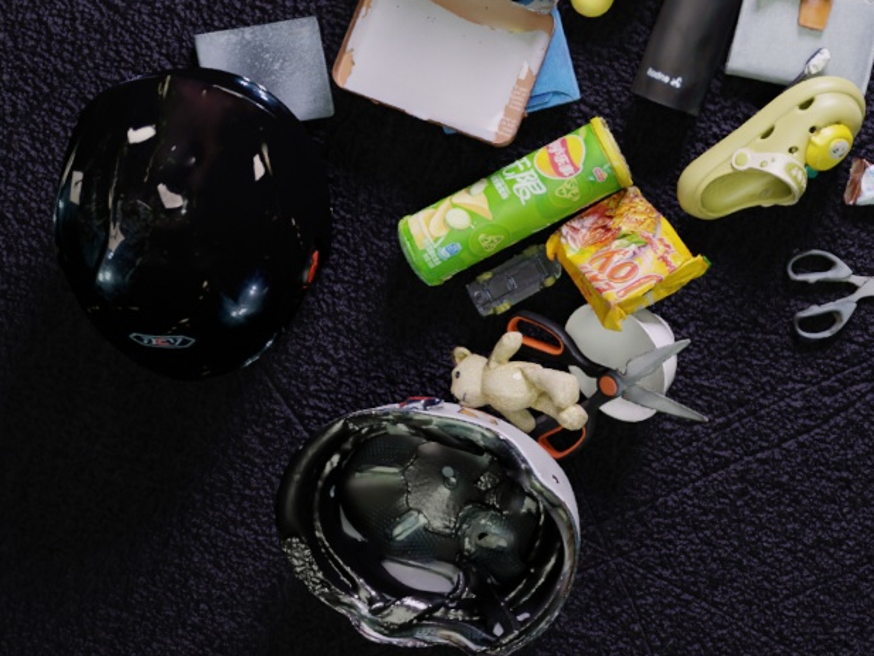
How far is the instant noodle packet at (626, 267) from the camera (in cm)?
117.7
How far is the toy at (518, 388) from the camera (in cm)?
120.1
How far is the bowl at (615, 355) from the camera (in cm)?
121.4
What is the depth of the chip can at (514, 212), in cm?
120.4
